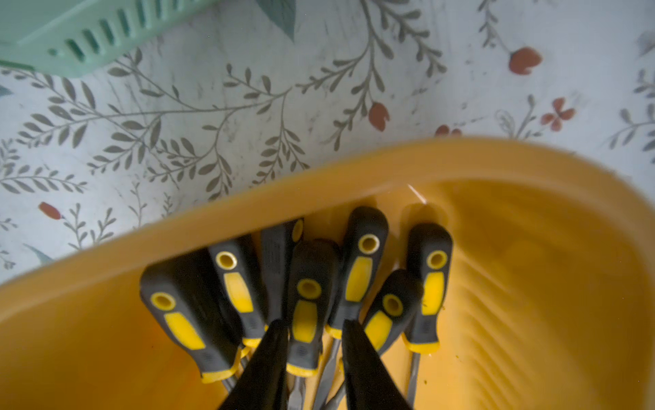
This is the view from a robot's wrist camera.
**Per the end effector's camera, does it need to go up or down to point at the black-and-yellow handle located at (367, 232)?**
It has to go up to point at the black-and-yellow handle located at (367, 232).

**How do I reposition the tool tip sideways and up or down so it's aimed at the mint-green slotted book organizer located at (62, 37)? Roughly is fine.**
Jog 77 millimeters to the left and 98 millimeters up.

**quick check: the black-and-yellow handle located at (367, 232) left or right of the tool tip**
The black-and-yellow handle located at (367, 232)? right.

**Teleop check — nudging the hand 30 millimeters forward, would it still be short of the black-and-yellow handle located at (367, 232)? Return a boolean.**
False

**What distance is the mint-green slotted book organizer located at (62, 37) from the camera at? Roughly is fine.**
69 millimeters from the camera.

